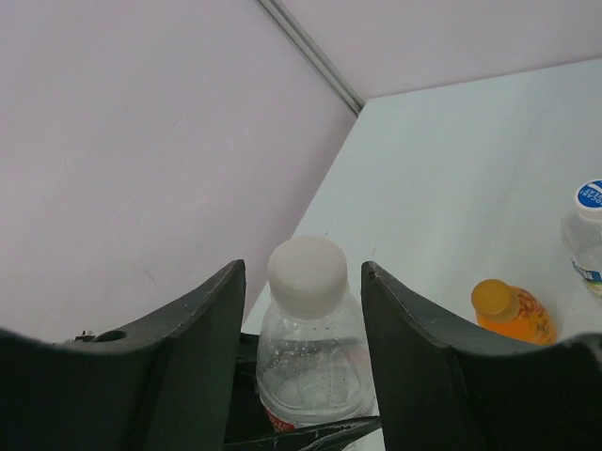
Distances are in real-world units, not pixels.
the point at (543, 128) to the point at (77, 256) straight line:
80.0 cm.
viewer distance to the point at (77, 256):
65.0 cm.
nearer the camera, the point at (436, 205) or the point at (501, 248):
The point at (501, 248).
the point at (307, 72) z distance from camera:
88.2 cm.
